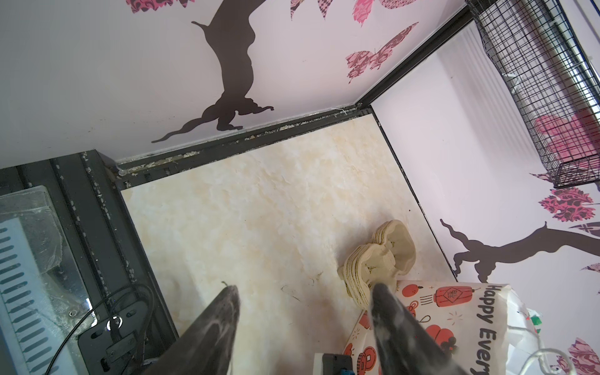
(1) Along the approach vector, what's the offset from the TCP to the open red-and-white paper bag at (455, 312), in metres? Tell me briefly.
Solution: About 0.14 m.
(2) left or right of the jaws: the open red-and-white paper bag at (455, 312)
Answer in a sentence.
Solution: I'm going with right.
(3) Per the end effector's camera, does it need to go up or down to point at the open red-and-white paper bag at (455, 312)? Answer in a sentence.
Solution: Go down.
